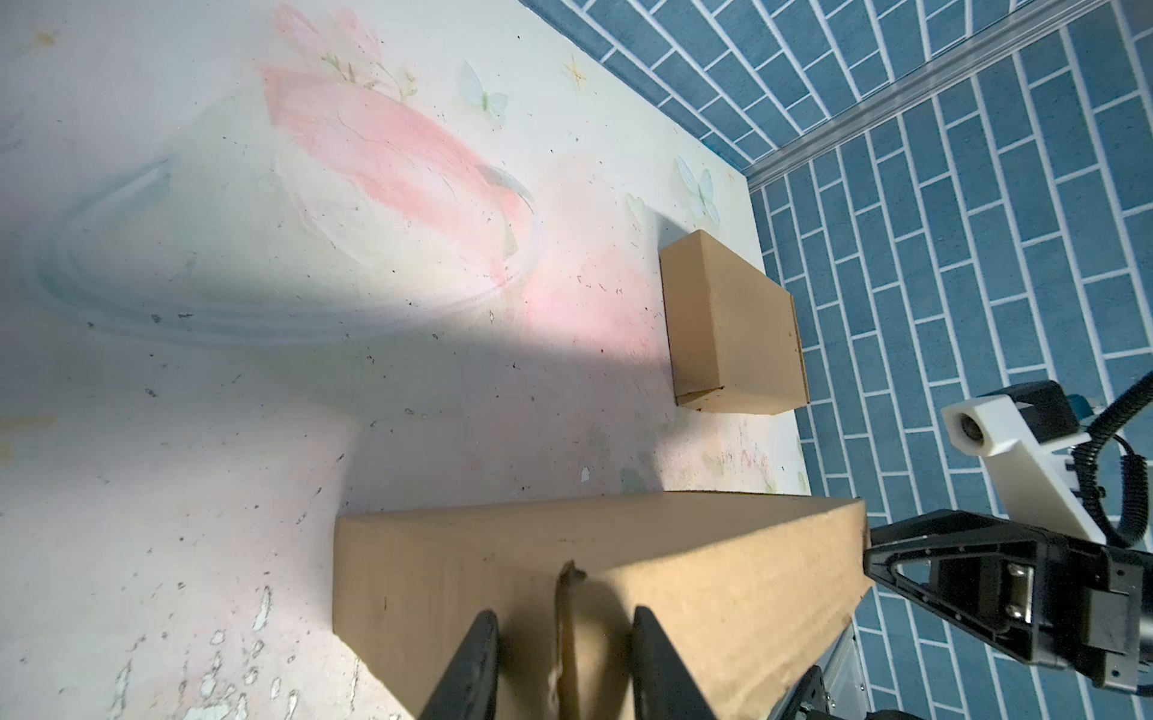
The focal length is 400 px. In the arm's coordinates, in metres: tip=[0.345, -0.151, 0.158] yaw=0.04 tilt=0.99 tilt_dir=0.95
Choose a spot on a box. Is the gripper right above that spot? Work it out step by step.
Box: pixel (686, 579)
Going straight down, the gripper lands at: (557, 628)
Gap right in the picture ≈ 0.039 m
Gap up in the picture ≈ 0.006 m
Picture right, in the arm's axes = (cos(yaw), sin(yaw)) = (cos(0.04), sin(0.04)) = (0.999, 0.040)
Picture up, in the arm's axes = (-sin(yaw), cos(yaw)) = (-0.040, 0.999)
Move = gap right * picture right + gap up * picture up = 0.039 * (0.999, 0.040) + 0.006 * (-0.040, 0.999) = (0.039, 0.008) m
Target = tip + move = (0.345, -0.151) + (0.039, 0.008) = (0.384, -0.143) m
Distance to move = sqrt(0.039^2 + 0.008^2) = 0.040 m
Lined up (within 0.02 m)? 0.040 >= 0.02, so no
